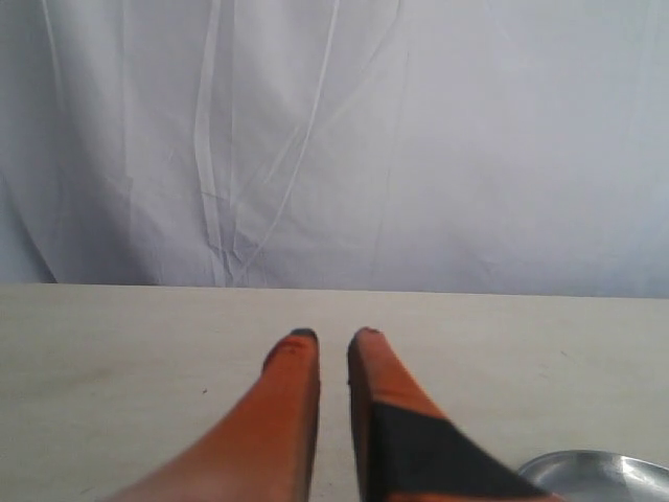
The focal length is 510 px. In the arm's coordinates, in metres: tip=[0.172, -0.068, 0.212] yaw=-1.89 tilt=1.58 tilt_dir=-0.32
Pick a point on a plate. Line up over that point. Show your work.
Plate: pixel (600, 466)
Where the gripper would land: below the image
Gap right in the image ~ 0.213 m
Gap up in the image ~ 0.175 m
Image right, in the arm's axes = (cos(yaw), sin(yaw)) = (cos(-1.89), sin(-1.89)) = (-0.314, -0.949)
Image up, in the arm's axes = (-sin(yaw), cos(yaw)) = (0.949, -0.314)
Move = gap right * image right + gap up * image up = 0.213 * (-0.314, -0.949) + 0.175 * (0.949, -0.314) = (0.099, -0.257) m
Goal = tip + move = (0.172, -0.068) + (0.099, -0.257) = (0.271, -0.325) m
Distance to move = sqrt(0.099**2 + (-0.257)**2) = 0.275 m
Lined up before moving (within 0.02 m)? 0.275 >= 0.02, so no
